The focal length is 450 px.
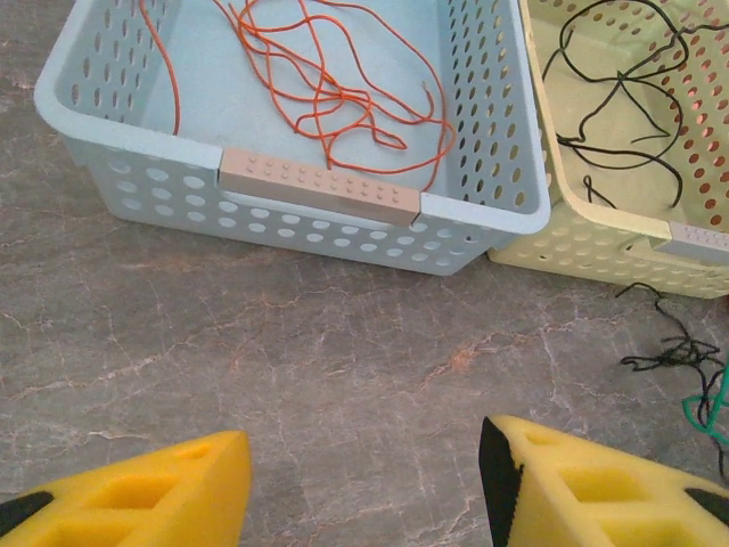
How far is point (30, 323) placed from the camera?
0.199 metres

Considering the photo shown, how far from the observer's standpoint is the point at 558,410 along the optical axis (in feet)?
0.851

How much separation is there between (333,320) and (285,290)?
30 millimetres

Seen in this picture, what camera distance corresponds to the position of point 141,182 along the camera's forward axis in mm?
187

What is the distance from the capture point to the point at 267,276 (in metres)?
0.241

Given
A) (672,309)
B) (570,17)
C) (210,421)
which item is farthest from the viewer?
(570,17)

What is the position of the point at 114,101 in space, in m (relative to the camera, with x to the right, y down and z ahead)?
(-0.116, -0.082, 0.211)

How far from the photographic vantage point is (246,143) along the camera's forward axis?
0.267m

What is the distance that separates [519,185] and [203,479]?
0.650 ft

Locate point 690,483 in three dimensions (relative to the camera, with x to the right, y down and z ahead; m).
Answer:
(0.046, 0.029, 0.062)

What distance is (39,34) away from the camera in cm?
26.0

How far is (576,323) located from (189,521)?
0.920 feet

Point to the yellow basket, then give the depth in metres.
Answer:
(592,245), 0.254 metres

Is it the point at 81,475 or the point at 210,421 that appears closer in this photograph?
the point at 81,475

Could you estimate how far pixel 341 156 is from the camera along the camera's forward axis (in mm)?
284

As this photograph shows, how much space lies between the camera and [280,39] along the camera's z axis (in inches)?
12.20

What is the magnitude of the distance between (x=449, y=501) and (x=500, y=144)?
18.9cm

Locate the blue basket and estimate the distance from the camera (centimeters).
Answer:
(319,190), 17.0 centimeters

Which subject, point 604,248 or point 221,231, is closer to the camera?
point 221,231
